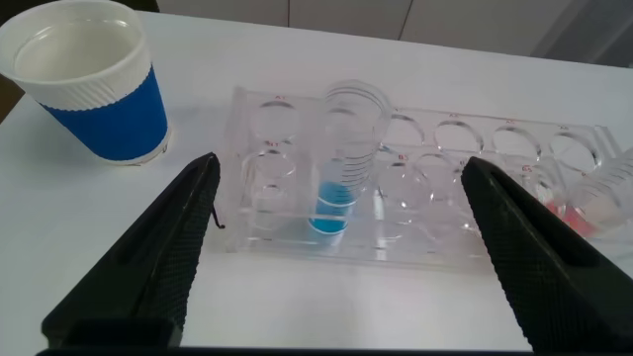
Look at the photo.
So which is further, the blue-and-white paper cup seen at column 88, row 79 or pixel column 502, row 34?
pixel column 502, row 34
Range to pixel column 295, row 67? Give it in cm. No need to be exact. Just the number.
31
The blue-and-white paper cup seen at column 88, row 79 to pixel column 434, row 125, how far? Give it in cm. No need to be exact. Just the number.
20
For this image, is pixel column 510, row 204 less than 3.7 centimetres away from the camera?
No.
